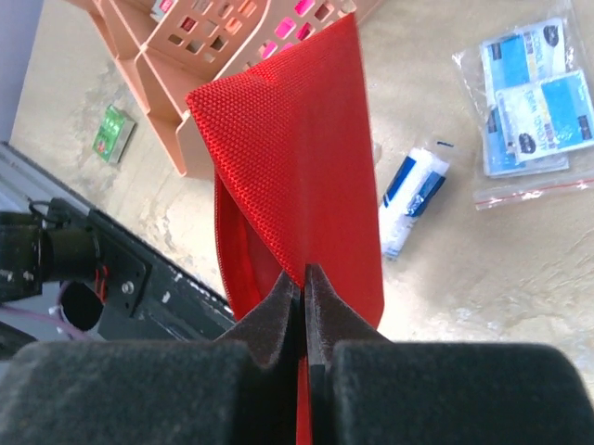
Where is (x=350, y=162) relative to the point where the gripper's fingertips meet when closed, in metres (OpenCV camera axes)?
(0.019, -0.042, 0.015)

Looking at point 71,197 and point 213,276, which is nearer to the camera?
point 213,276

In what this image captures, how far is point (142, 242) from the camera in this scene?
471 mm

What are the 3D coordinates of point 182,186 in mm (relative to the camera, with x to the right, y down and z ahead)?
(-123, -38, 437)

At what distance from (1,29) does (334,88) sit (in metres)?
0.636

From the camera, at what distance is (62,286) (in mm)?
520

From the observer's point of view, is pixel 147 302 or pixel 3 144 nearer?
pixel 147 302

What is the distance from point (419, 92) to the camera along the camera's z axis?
31.4 centimetres

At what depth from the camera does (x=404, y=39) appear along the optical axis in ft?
1.054

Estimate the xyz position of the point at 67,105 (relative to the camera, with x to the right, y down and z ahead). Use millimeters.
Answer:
(-305, -156, 542)

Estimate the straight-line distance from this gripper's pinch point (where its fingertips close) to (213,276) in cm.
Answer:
28.1

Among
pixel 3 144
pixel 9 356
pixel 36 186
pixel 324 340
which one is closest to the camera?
pixel 324 340

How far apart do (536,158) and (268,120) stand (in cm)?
23.1

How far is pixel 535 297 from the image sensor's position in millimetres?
274

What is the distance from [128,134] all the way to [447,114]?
13.99 inches

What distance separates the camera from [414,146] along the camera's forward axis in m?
0.316

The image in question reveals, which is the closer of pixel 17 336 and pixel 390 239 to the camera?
pixel 17 336

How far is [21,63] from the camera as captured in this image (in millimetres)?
605

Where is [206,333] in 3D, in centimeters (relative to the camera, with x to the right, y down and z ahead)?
(-9.3, 11.4, 41.4)

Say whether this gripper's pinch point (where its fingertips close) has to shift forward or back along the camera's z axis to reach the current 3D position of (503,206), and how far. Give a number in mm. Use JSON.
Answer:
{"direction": "forward", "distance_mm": 135}

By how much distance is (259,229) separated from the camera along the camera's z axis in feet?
0.363

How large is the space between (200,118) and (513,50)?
0.257m

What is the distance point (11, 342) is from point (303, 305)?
11.0 cm

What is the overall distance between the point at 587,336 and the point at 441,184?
0.140m

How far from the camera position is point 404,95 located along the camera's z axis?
32.0 centimetres

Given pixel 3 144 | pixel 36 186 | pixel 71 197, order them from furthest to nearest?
pixel 3 144, pixel 36 186, pixel 71 197

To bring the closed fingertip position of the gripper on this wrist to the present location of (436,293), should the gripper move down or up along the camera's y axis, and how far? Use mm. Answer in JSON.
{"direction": "down", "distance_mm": 37}
